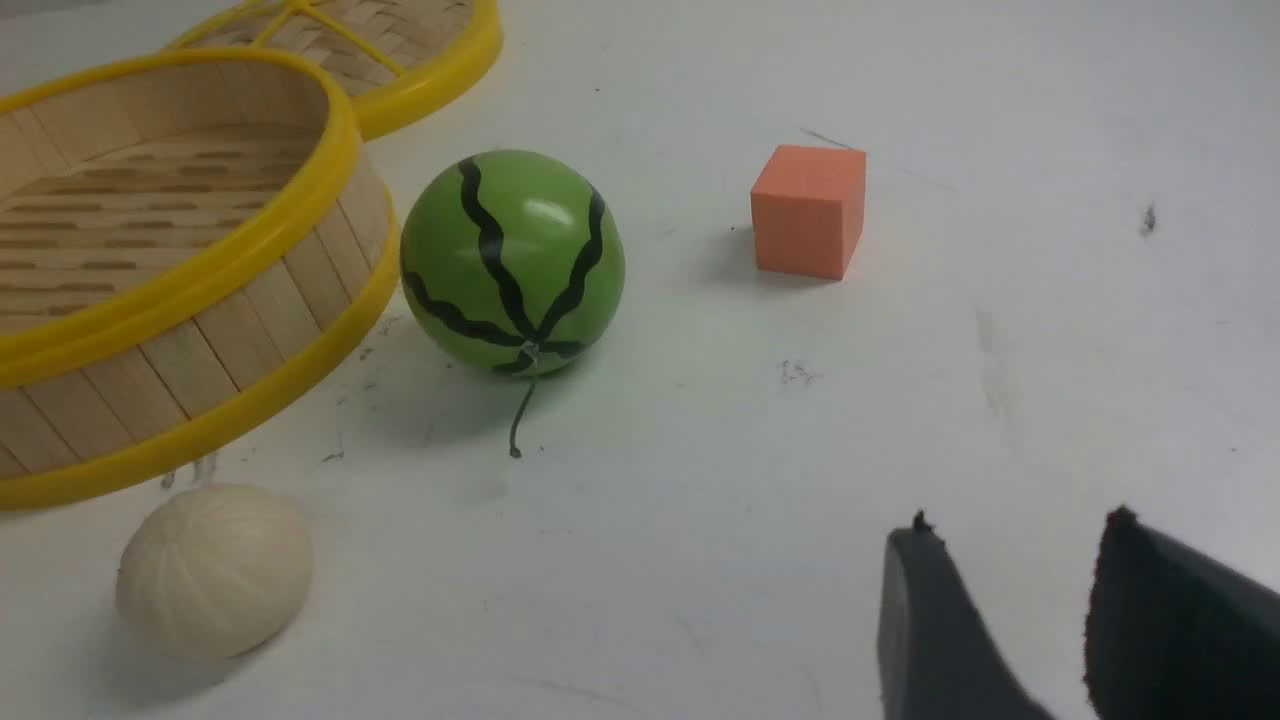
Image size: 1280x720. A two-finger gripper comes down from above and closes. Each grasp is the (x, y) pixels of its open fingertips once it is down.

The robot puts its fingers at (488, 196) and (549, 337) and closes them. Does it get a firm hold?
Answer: Yes

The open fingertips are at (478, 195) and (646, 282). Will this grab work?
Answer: Yes

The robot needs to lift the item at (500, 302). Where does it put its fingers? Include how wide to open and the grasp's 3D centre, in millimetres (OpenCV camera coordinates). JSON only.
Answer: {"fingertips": [[384, 284], [635, 254]], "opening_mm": 87, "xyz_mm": [-50, -36, 303]}

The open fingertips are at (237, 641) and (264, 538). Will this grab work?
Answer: No

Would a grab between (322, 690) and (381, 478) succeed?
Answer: No

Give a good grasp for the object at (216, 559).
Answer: [[82, 676], [373, 512]]

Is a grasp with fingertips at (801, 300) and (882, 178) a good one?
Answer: Yes

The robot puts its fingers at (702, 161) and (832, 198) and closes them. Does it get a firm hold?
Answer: No

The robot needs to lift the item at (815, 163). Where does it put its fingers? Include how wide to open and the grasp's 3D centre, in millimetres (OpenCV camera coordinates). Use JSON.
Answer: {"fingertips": [[742, 223], [887, 238]], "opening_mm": 58, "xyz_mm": [60, -57, 354]}

